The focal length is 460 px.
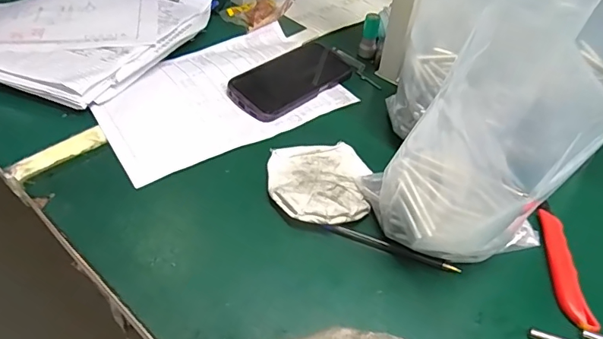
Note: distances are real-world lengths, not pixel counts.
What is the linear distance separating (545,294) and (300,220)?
22.4cm

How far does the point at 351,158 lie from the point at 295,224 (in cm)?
11.1

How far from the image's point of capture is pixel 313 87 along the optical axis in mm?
601

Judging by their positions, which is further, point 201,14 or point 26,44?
point 201,14

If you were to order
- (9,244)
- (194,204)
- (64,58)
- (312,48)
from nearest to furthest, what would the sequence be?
(194,204) < (64,58) < (312,48) < (9,244)

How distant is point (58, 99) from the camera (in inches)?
20.98

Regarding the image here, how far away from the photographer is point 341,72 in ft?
2.06

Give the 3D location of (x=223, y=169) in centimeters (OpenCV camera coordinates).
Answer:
(-8.2, 0.0, 49.1)

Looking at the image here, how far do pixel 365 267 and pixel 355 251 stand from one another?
0.061 feet

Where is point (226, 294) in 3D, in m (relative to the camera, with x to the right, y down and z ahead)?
(-0.064, 0.107, 0.396)

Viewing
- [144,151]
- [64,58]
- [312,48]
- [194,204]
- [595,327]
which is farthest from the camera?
[312,48]

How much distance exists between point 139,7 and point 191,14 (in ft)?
0.27

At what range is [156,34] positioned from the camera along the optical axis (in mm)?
648

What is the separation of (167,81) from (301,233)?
28.0 cm

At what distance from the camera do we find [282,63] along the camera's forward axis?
621 millimetres

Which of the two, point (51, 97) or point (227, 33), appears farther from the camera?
point (227, 33)

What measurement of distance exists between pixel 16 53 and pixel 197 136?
0.902ft

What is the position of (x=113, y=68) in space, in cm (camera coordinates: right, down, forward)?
(-23.4, -12.6, 57.8)

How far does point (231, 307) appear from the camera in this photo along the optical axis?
38.8 centimetres

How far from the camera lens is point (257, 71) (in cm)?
60.4

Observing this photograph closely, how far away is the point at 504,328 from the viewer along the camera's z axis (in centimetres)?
37.8

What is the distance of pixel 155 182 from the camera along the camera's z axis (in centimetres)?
47.1

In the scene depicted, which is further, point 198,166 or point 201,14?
point 201,14
